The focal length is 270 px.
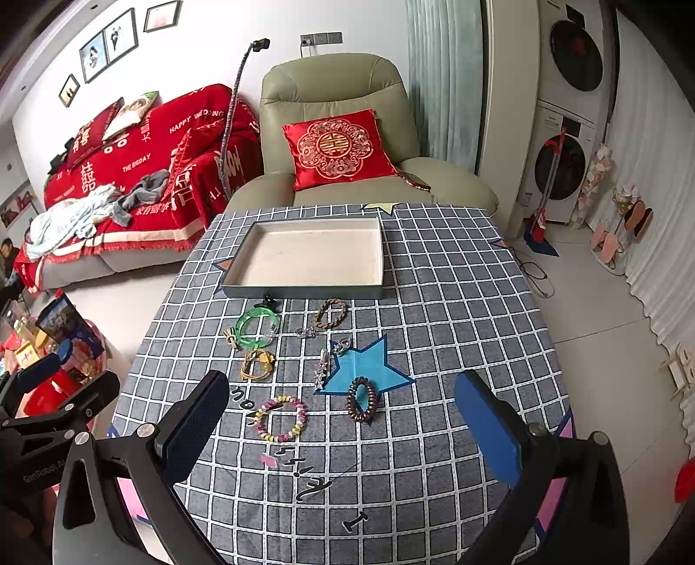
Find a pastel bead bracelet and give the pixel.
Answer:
(281, 418)

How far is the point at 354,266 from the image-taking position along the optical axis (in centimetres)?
50.7

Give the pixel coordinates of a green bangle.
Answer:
(257, 327)

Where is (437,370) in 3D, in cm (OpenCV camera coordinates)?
(14.0, 10.6, 35.7)

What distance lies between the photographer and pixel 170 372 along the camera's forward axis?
384 mm

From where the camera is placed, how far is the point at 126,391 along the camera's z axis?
35.2 centimetres

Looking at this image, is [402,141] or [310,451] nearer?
[310,451]

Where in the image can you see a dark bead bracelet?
(362, 399)

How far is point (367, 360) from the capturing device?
37.9 cm

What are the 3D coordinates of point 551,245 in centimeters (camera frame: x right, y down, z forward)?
(143.7, -34.7, 137.3)

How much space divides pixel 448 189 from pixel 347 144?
17.83 inches

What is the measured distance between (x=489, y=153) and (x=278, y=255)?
1.061m

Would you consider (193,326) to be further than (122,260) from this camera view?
No

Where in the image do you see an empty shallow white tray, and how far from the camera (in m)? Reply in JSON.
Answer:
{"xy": [382, 261], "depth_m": 0.472}

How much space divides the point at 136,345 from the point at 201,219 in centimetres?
74.6

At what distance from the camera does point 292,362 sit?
38.5 centimetres

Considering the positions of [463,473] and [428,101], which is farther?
[428,101]

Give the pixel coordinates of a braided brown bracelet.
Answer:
(331,313)

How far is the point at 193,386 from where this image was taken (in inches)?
14.27

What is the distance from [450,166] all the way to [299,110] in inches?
29.57

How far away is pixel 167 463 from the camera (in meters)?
0.058

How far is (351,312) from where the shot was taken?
43.9 cm
